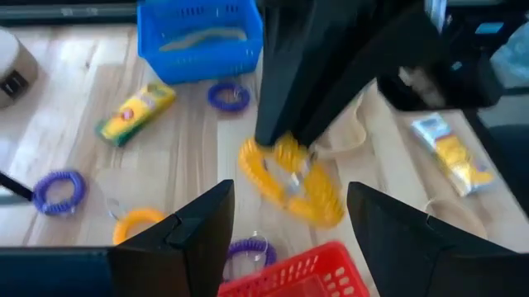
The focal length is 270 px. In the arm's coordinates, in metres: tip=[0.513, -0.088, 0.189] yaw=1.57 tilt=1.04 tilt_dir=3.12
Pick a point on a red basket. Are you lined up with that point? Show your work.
Red basket: pixel (318, 273)
Where the gripper would land if it went straight down: (291, 197)
Offset right in the image ≈ 0.042 m
Offset up in the image ≈ 0.010 m (as if seen from straight overhead; perspective puts the point's pixel below the landing spot)
Image right, in the arm's axes = (cos(yaw), sin(yaw)) = (cos(1.57), sin(1.57)) = (0.001, 1.000)
Image up, in the arm's axes = (-sin(yaw), cos(yaw)) = (-1.000, 0.001)
Move = offset right × image right + offset up × image up = 0.042 × (0.001, 1.000) + 0.010 × (-1.000, 0.001) = (-0.010, 0.042) m
New position = tip + move = (0.513, -0.088) + (-0.010, 0.042) = (0.503, -0.046) m
Length of the move = √((-0.010)² + 0.042²) = 0.043 m
Lined up (within 0.02 m)? 0.043 ≥ 0.02, so no
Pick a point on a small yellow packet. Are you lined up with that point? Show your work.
Small yellow packet: pixel (469, 174)
Where the gripper would land if it went straight down: (291, 197)
Offset right in the image ≈ 0.204 m
Offset up in the image ≈ 0.100 m
Image right, in the arm's axes = (cos(yaw), sin(yaw)) = (cos(1.57), sin(1.57)) = (0.001, 1.000)
Image up, in the arm's axes = (-sin(yaw), cos(yaw)) = (-1.000, 0.001)
Move = offset right × image right + offset up × image up = 0.204 × (0.001, 1.000) + 0.100 × (-1.000, 0.001) = (-0.100, 0.204) m
New position = tip + move = (0.513, -0.088) + (-0.100, 0.204) = (0.413, 0.116) m
Length of the move = √((-0.100)² + 0.204²) = 0.227 m
Lined up (within 0.02 m)? 0.227 ≥ 0.02, so no
